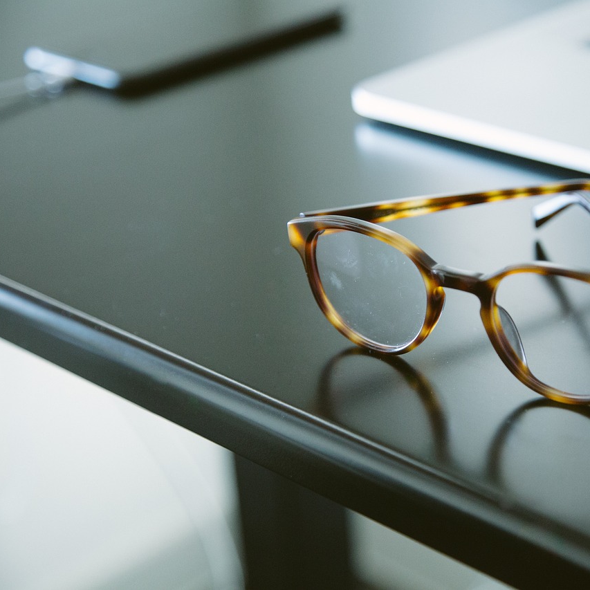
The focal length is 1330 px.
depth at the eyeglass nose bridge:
0.42 m.
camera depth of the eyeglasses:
0.46 m.
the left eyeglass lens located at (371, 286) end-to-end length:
0.05 m.
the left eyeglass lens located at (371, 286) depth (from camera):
0.44 m.
